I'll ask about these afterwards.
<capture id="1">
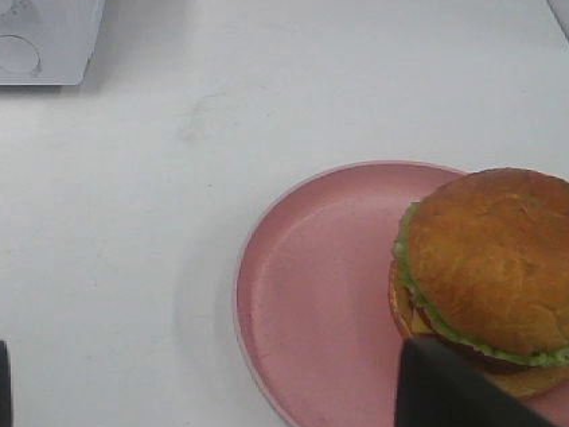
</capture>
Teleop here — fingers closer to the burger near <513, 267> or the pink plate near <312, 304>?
The burger.

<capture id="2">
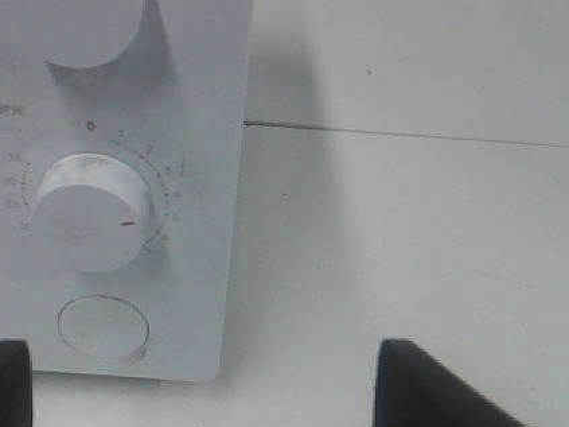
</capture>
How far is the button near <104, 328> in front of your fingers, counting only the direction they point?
12.6 centimetres.

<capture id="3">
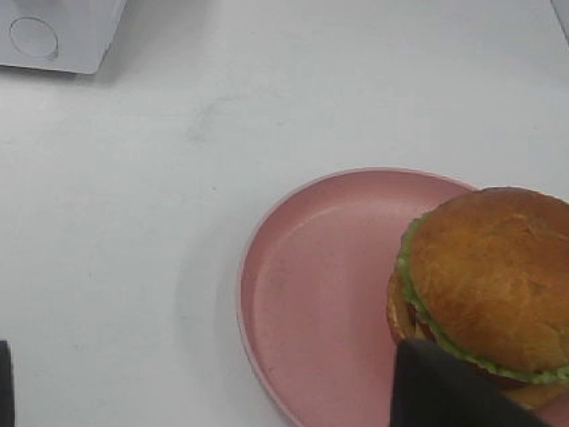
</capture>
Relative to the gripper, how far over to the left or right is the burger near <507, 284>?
14.1 centimetres right.

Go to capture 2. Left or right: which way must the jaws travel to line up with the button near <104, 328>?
Left.

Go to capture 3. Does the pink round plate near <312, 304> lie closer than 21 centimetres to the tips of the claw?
No.

